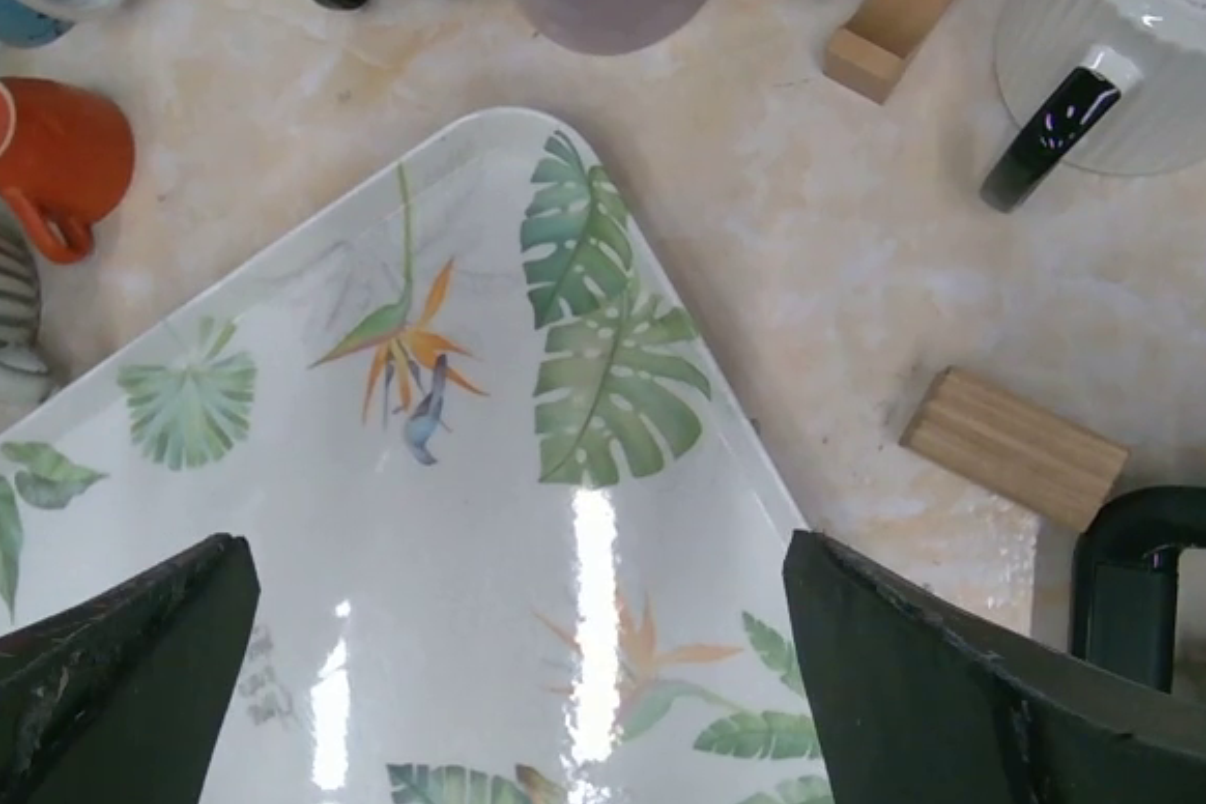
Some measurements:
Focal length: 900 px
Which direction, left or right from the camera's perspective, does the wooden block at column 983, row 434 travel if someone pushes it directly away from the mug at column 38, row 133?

right

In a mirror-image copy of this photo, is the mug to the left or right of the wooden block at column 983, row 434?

right

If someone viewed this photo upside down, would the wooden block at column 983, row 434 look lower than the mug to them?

no

